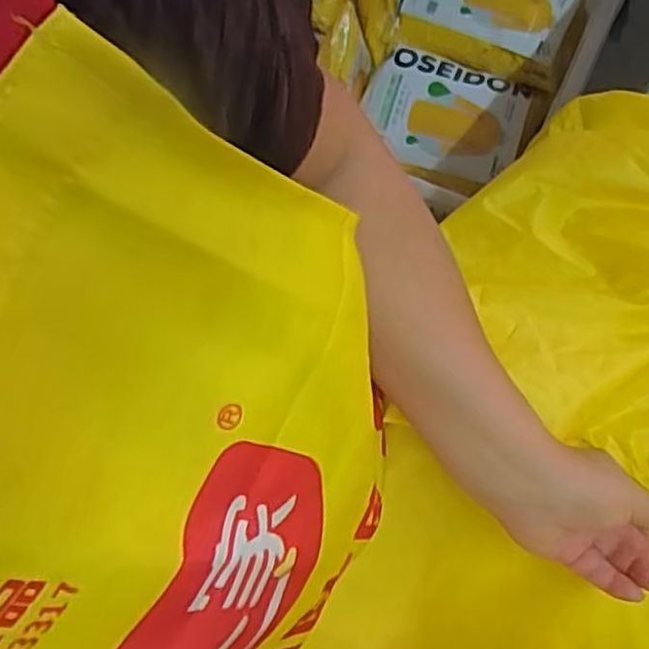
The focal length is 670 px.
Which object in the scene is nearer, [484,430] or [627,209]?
[484,430]

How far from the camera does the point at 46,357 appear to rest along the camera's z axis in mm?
184

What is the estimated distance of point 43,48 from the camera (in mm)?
163

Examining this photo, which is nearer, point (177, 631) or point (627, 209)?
point (177, 631)

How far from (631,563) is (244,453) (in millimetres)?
270

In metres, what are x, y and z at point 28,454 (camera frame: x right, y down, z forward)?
(-0.067, 0.030, 0.182)

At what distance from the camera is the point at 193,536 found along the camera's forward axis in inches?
8.97

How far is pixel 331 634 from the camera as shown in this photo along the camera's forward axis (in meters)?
0.37

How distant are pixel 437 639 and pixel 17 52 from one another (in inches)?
14.89

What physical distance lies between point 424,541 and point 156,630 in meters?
0.20

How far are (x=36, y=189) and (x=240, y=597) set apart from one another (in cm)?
15.9

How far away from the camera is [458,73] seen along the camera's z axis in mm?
1084

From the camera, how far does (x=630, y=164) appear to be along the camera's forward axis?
428mm

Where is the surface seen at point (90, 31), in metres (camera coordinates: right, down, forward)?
(-0.050, -0.068, 0.167)

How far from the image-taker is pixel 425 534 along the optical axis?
1.308 ft

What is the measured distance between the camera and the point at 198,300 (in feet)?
0.69

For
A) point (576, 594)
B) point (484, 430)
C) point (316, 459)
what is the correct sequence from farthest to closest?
point (576, 594), point (484, 430), point (316, 459)

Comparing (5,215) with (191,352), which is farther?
(191,352)

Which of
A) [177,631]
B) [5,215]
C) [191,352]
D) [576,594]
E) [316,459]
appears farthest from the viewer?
[576,594]

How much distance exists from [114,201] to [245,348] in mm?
62

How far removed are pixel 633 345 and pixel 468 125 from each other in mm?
733

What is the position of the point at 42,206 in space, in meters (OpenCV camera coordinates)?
(-0.062, -0.028, 0.175)

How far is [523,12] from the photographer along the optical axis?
1.06m
